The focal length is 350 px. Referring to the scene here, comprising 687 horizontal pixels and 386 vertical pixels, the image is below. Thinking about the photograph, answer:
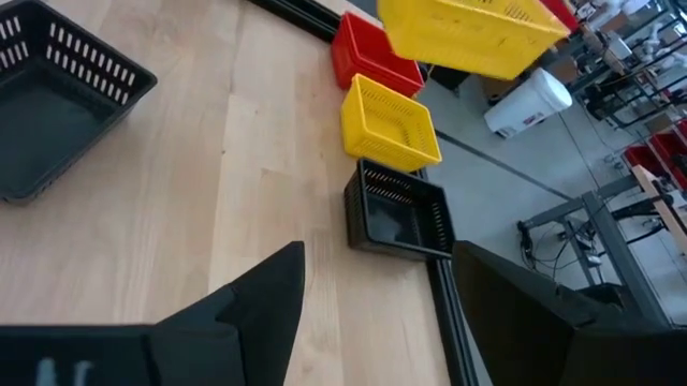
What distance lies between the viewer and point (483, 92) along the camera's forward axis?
351.0 cm

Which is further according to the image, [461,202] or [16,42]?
[461,202]

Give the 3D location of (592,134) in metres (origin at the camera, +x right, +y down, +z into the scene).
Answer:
(3.780, -0.925, 5.280)

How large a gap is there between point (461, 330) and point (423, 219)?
15.8 cm

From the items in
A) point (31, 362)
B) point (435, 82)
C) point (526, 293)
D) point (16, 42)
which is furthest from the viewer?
point (435, 82)

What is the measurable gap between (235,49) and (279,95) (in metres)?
0.084

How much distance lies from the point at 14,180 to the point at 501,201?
109.30 inches

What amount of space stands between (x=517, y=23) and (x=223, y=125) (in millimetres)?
308

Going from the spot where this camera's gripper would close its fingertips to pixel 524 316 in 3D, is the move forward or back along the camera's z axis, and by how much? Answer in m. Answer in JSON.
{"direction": "back", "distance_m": 0.039}

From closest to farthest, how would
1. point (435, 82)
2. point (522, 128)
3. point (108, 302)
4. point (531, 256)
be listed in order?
point (108, 302) → point (531, 256) → point (435, 82) → point (522, 128)

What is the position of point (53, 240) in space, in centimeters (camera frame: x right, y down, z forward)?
(-21.9, 3.4, 25.7)

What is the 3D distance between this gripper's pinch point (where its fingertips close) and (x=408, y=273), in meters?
0.373

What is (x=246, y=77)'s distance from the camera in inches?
17.88

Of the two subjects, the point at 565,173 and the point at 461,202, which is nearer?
the point at 461,202

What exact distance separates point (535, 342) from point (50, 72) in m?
0.412

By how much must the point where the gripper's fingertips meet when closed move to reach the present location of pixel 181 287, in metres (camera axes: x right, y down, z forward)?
(-0.151, 0.061, 0.186)

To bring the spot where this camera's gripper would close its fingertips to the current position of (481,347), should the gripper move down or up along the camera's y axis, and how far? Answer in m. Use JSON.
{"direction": "down", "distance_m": 0.020}

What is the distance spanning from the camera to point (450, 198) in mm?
2220

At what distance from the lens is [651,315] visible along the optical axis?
72.07 inches

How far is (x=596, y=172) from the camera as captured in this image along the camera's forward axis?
457.6 cm

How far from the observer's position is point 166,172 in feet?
1.092

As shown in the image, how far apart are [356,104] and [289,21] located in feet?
0.689

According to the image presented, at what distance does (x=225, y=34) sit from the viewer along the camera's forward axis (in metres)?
0.468

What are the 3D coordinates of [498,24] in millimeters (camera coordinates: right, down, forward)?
(120, -135, 271)

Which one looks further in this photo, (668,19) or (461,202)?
(668,19)

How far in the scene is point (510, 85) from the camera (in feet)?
10.878

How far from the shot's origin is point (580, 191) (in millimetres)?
3840
